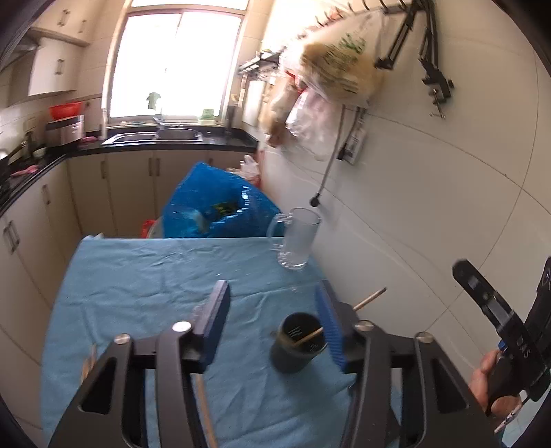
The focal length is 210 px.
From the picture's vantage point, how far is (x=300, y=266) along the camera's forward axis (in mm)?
582

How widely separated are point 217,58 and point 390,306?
2.122 meters

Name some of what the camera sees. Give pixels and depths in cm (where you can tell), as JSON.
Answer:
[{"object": "dark cup", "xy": [298, 345]}, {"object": "blue plastic bag", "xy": [217, 207], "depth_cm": 86.7}, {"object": "tiled wall", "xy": [430, 207], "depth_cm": 37.8}, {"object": "empty glass mug", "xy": [298, 240]}, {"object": "loose chopstick", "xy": [205, 407], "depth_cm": 23.4}, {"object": "blue cloth", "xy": [144, 276], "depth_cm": 42.3}]

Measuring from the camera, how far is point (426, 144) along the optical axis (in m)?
0.366

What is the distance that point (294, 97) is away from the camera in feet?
2.583

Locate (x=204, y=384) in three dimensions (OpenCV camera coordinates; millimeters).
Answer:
(-115, 256, 271)

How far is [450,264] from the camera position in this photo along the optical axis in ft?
1.085

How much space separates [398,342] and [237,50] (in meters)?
2.099

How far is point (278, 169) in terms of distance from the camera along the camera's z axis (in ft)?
3.626

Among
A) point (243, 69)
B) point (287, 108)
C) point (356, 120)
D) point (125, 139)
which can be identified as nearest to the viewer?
point (356, 120)

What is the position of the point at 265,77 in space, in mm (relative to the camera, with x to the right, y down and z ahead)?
(-59, -1086, 1208)

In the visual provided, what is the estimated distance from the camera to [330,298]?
99 millimetres

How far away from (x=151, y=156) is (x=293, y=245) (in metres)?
1.187

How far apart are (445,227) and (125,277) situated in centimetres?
72.7

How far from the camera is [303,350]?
0.987ft

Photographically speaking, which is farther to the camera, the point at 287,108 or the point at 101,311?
the point at 287,108

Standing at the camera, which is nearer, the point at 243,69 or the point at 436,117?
the point at 436,117

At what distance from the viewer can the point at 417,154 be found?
1.293ft
